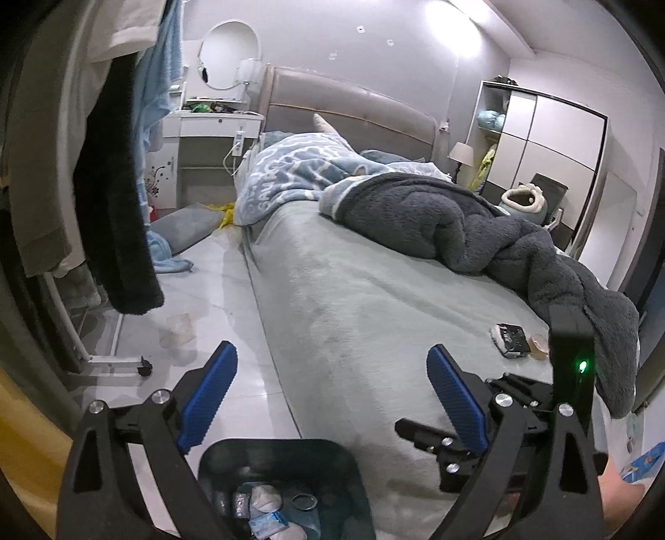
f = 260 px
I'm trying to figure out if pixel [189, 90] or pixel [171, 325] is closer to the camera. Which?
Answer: Pixel [171, 325].
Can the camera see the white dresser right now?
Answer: Yes.
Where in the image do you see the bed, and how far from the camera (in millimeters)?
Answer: [374, 299], 376 millimetres
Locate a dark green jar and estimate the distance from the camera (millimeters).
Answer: Not found.
